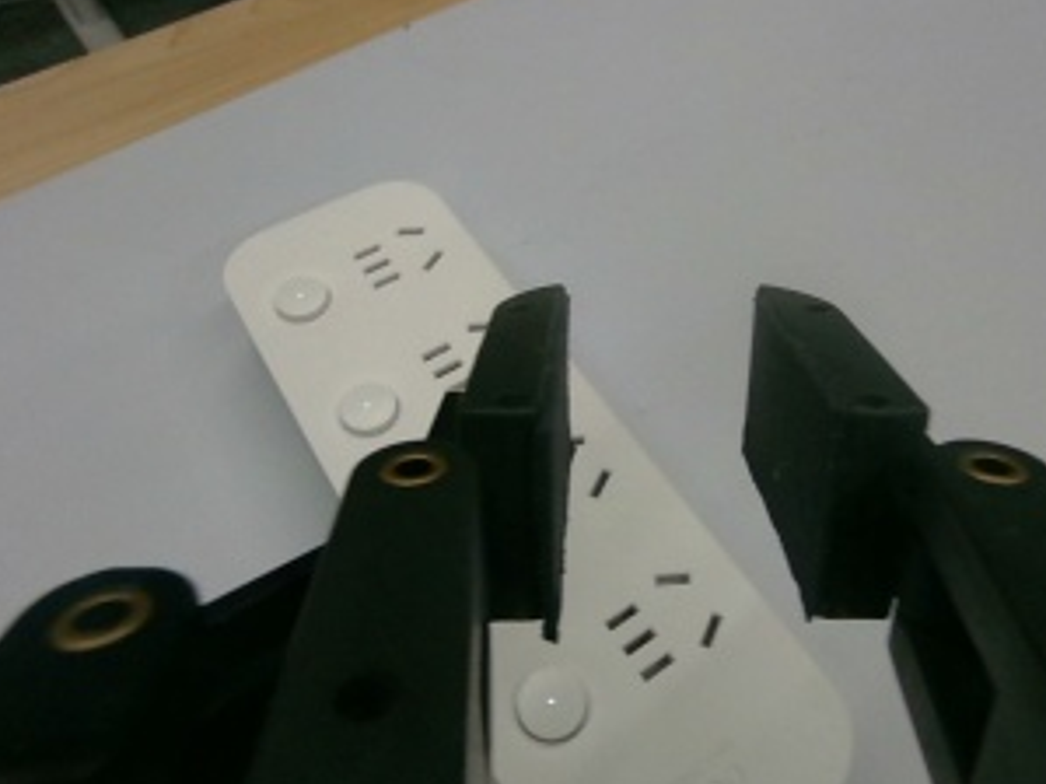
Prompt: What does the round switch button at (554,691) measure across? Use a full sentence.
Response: Width-wise, the round switch button at (554,691) comes in at 1.5 centimeters.

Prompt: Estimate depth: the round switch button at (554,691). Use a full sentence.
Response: The z-distance from the camera to the round switch button at (554,691) is 15.4 centimeters.

